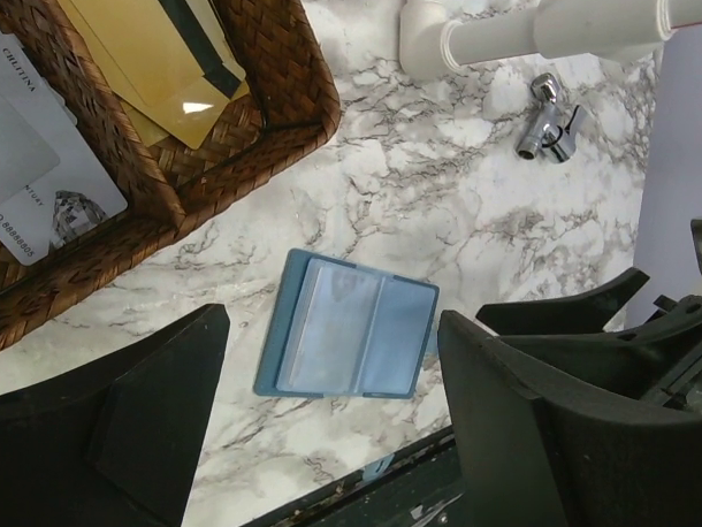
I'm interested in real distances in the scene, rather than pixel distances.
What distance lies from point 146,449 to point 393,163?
0.297 metres

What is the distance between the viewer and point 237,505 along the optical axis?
1.029 feet

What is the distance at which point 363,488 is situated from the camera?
0.407 m

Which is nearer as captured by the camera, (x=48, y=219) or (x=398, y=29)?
(x=48, y=219)

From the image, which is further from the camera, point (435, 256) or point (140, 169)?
point (435, 256)

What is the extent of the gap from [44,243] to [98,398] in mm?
168

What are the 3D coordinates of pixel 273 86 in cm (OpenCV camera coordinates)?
(-4.3, -9.7, 24.7)

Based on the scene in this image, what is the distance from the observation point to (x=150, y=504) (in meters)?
0.094

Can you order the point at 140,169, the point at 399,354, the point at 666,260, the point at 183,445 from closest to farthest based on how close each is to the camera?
the point at 183,445, the point at 140,169, the point at 399,354, the point at 666,260

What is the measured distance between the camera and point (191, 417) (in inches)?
4.65

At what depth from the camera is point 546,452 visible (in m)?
0.069

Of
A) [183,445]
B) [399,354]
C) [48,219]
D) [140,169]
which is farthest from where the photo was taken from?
[399,354]

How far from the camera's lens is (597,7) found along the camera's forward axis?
22.3 centimetres

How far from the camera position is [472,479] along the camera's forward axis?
0.107 metres

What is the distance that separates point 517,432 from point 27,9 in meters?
0.211

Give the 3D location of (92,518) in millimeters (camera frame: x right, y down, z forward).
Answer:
(-44, 43, 75)

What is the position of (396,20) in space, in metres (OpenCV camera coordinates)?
(0.034, -0.181, 0.334)

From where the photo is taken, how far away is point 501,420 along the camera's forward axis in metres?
0.088

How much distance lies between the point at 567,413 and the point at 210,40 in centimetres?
24.6

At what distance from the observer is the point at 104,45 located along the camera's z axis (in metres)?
0.209

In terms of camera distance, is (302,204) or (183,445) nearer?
(183,445)

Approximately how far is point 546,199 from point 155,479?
507mm

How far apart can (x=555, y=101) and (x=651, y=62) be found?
31.2cm
